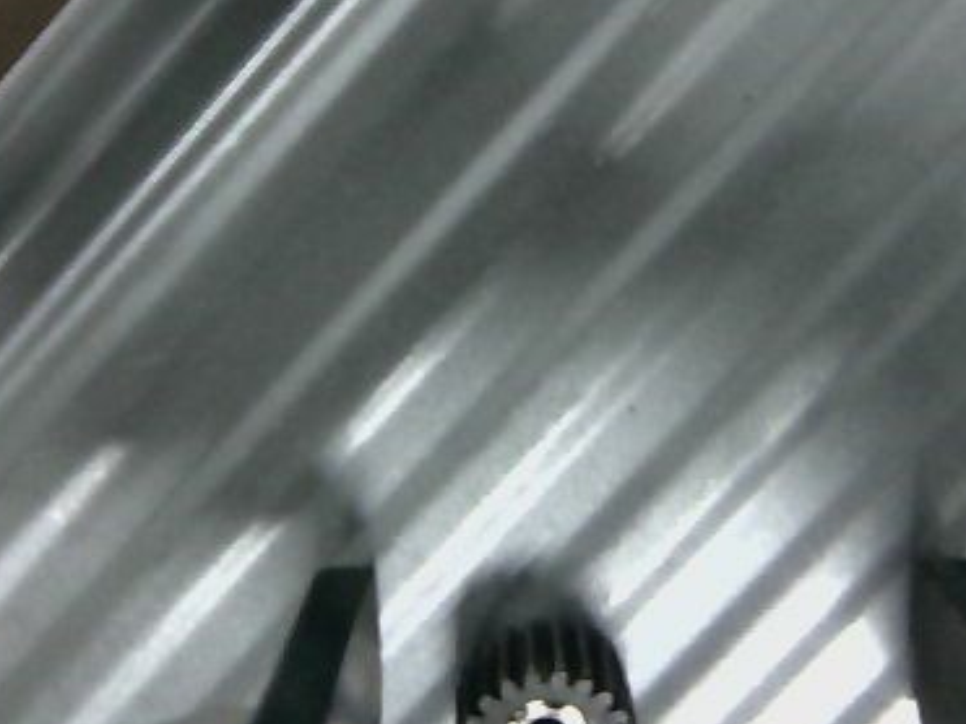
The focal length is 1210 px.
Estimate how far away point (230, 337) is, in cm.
14.3
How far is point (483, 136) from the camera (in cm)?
14.1
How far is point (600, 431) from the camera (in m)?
0.144
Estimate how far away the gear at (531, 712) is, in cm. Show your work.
True size: about 2.0 cm
Edge pixels: (459, 712), (634, 712)
Size in the image = 634 - 459 = 175 px
Depth = focal length * true size / size in the image = 1210 * 2.0 / 175 = 13.8 cm
